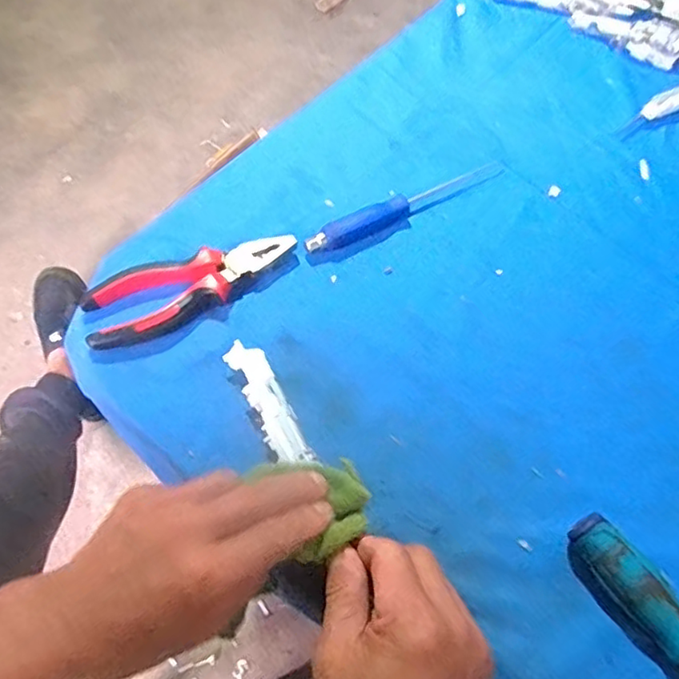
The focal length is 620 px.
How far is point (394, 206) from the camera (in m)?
0.501
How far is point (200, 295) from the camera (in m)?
0.448
